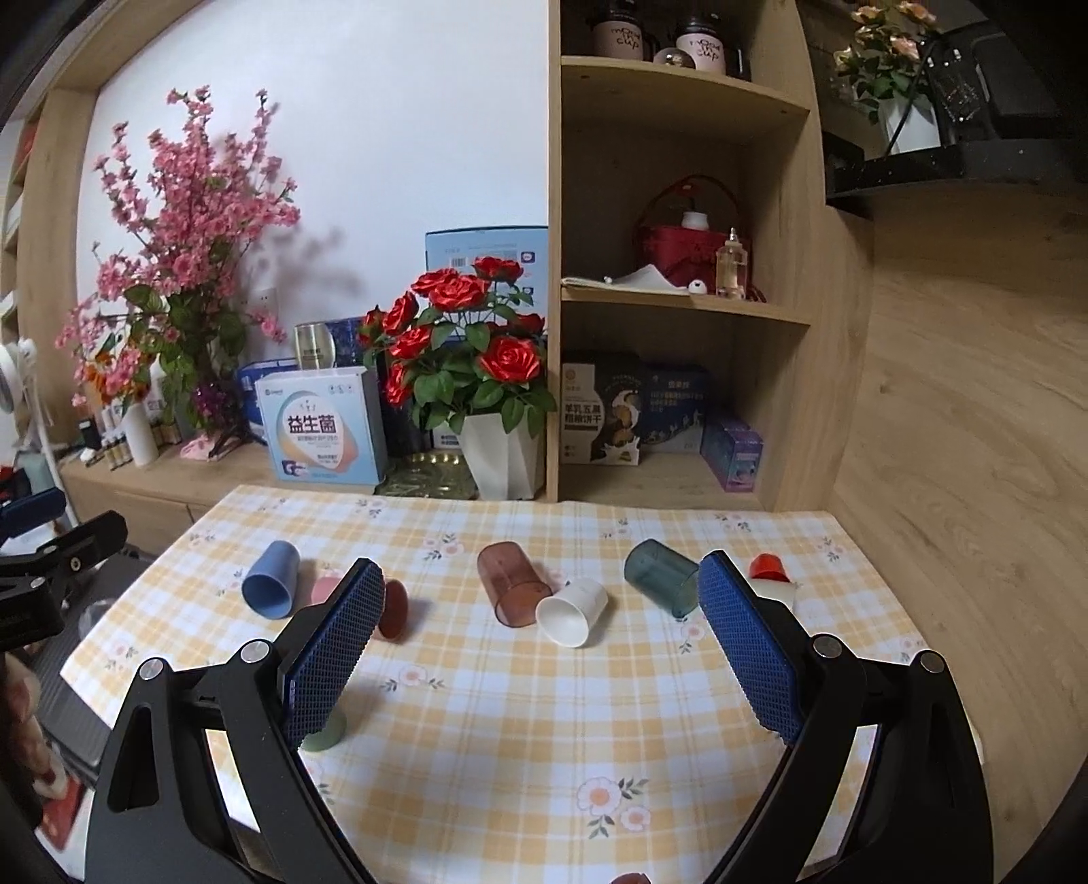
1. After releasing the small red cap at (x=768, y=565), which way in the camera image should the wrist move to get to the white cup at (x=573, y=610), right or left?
left
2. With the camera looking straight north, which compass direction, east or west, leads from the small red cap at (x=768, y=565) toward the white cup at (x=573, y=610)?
west
